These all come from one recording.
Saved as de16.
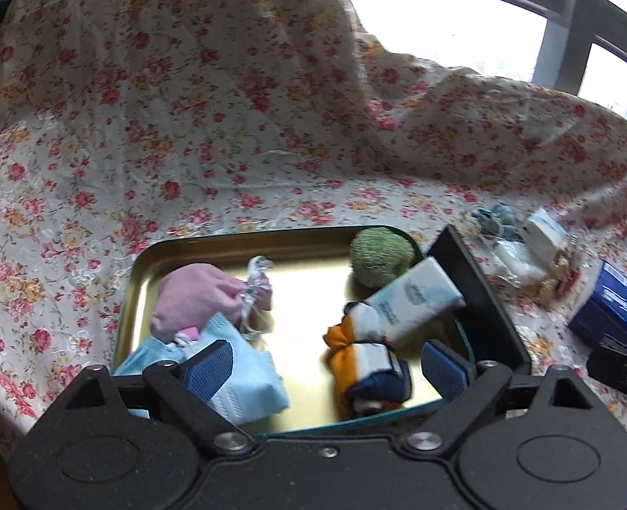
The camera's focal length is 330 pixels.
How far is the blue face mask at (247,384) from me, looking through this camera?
Approximately 19.1 centimeters.

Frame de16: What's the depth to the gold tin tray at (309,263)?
Approximately 35.4 centimeters.

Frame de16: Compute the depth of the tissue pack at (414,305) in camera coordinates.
Approximately 26.9 centimeters.

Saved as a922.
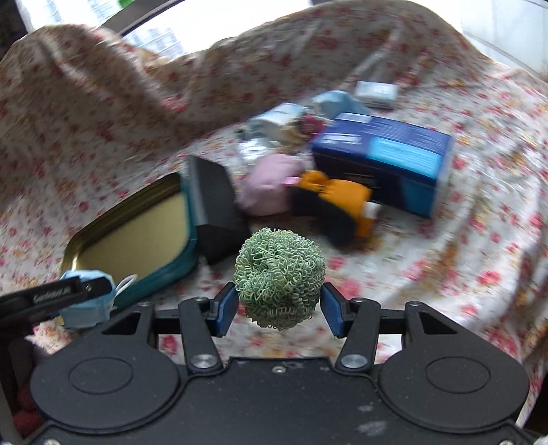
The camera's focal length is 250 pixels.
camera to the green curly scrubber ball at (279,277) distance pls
Approximately 11.1 centimeters.

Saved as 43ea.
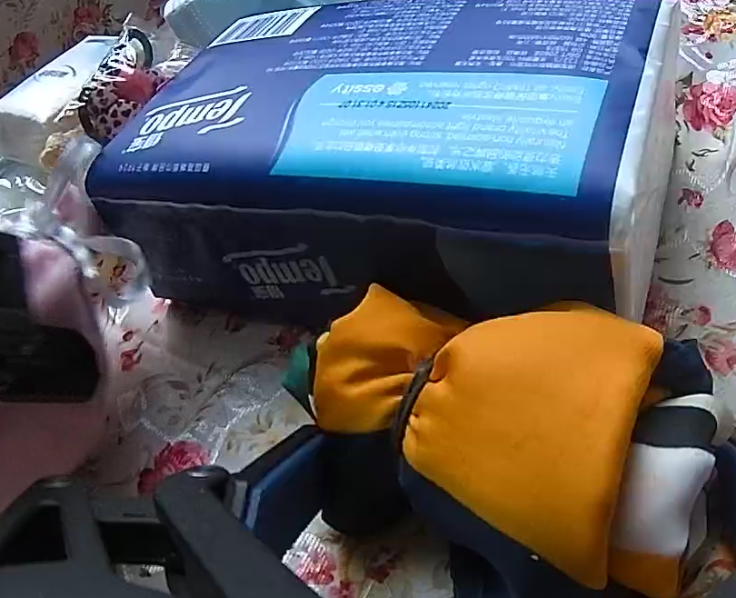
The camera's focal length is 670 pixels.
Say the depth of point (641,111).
Approximately 13.4 centimeters.

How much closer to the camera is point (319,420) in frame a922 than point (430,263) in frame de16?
24.2 centimeters.

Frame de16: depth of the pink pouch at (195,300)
Approximately 24.8 centimeters.

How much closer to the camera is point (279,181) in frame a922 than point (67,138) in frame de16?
6.6 centimeters.

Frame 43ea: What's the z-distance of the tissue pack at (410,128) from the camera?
Approximately 15.1 centimeters.

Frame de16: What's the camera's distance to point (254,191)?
Approximately 44.9 centimeters.

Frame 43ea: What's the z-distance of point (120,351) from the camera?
Approximately 22.8 centimeters.

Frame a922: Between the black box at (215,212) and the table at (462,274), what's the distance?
Approximately 27.2 centimeters.

